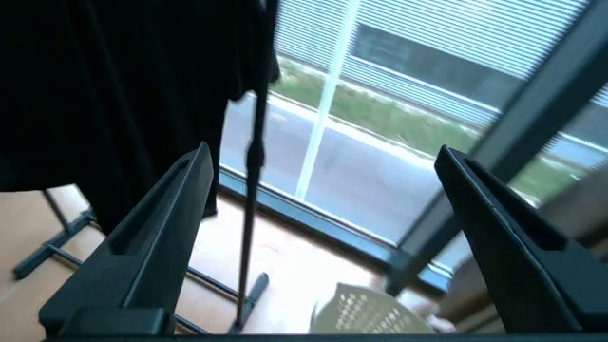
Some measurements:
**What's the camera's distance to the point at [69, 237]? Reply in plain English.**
Looking through the camera, the point at [69, 237] is about 111 centimeters away.

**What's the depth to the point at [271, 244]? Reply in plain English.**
The point at [271, 244] lies at roughly 125 centimeters from the camera.

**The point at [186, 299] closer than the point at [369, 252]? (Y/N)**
Y

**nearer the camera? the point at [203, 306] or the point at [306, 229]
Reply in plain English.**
Of the point at [203, 306] and the point at [306, 229], nearest the camera position is the point at [203, 306].

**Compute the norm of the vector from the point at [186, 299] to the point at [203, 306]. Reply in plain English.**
As the crow flies, the point at [186, 299] to the point at [203, 306] is 6 centimeters.

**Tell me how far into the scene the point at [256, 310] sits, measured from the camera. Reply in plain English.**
Measured from the camera, the point at [256, 310] is 108 centimeters away.

